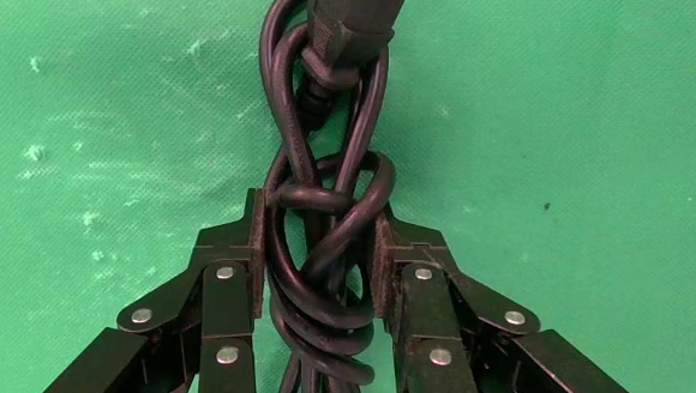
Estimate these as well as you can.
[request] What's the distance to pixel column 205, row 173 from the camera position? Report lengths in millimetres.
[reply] 177 mm or so.
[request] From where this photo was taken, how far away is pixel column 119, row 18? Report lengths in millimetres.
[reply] Approximately 160 mm.
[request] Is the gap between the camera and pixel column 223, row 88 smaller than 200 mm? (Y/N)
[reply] Y
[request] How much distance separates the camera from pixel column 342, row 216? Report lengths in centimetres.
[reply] Approximately 15.0 cm.
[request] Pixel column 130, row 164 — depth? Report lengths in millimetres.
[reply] 173 mm.
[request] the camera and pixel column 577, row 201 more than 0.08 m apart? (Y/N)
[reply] Y
